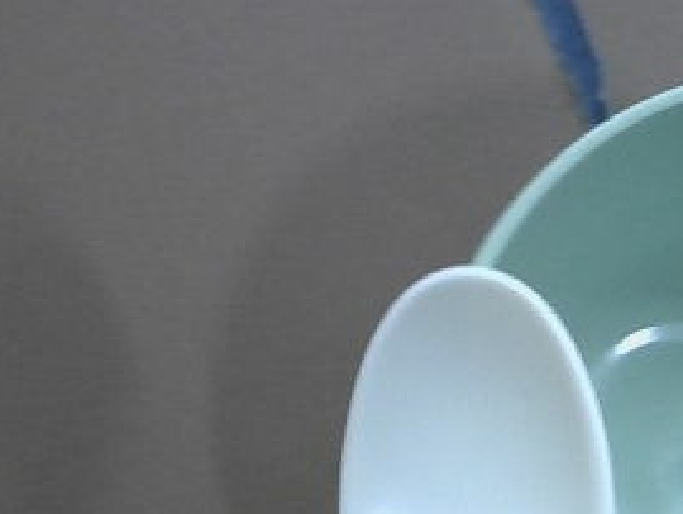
How far is the point at [266, 365] from me, looking through this camera in centimeters? -> 24.4
What distance is there between the point at [350, 229] and the point at [92, 335] in centimeters? -> 5.7
What is the direct line distance between the point at [266, 365] and the point at [345, 327] in centimeters? -> 1.8
The point at [479, 489] or the point at [350, 229], farther from camera? -> point at [350, 229]
